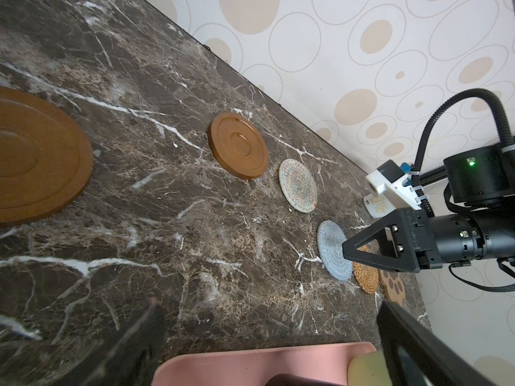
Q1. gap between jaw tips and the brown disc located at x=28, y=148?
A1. approximately 23.4 cm

